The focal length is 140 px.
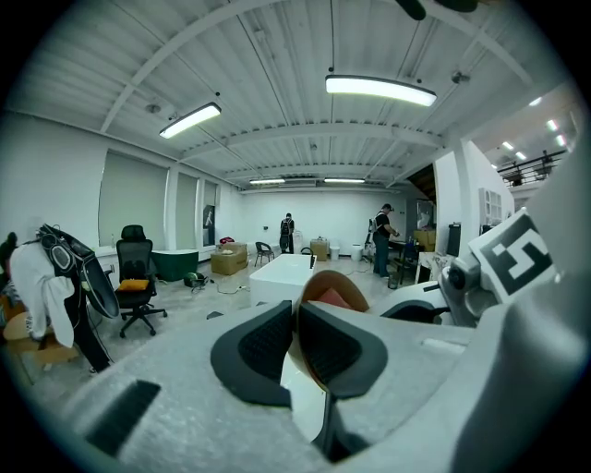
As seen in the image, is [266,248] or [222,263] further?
[266,248]

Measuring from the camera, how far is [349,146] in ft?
8.57

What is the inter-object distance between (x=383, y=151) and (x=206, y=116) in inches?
134.70

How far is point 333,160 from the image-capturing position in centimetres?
334.6

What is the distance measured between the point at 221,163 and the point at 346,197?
13.684ft

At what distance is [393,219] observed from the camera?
4.40 metres

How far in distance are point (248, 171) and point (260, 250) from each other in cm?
245.4

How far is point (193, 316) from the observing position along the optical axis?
4.612 ft

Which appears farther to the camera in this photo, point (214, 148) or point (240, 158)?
point (240, 158)

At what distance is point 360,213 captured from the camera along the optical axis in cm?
463.4

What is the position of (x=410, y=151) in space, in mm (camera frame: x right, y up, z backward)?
(2610, 1805, -2346)

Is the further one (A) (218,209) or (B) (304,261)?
(A) (218,209)

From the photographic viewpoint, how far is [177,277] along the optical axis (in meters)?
2.27

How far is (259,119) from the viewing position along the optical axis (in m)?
1.88

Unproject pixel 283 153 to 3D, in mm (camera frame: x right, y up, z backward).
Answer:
(-266, 1892, -3113)

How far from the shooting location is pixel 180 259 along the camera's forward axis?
234.6 centimetres

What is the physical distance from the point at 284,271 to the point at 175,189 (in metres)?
3.24

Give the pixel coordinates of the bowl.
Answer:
(347, 283)
